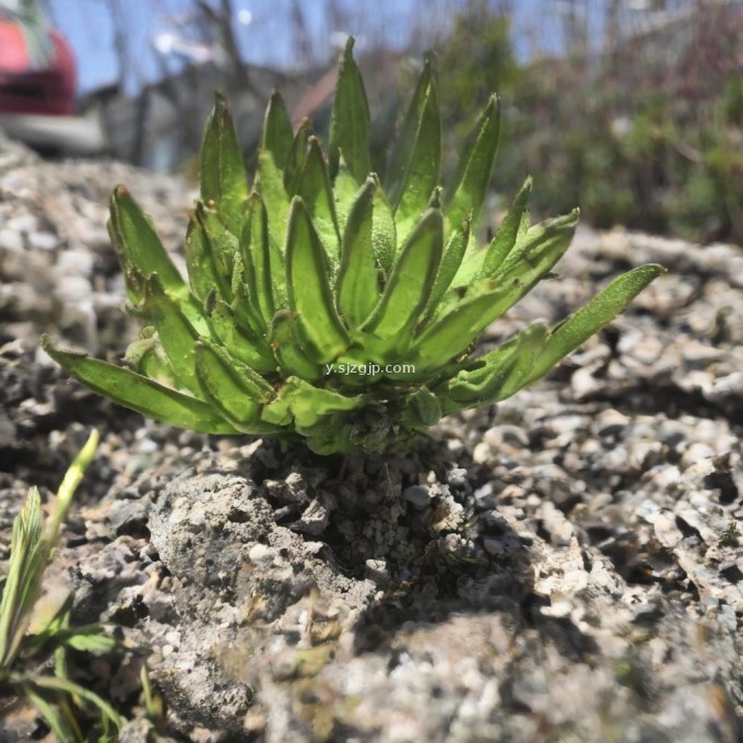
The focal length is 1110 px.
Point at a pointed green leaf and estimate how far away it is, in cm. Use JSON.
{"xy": [138, 392], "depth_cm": 15.4}
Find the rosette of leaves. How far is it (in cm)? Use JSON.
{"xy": [337, 284], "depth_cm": 15.5}
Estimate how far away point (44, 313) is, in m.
0.210
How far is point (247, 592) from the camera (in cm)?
15.3
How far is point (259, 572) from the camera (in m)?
0.153
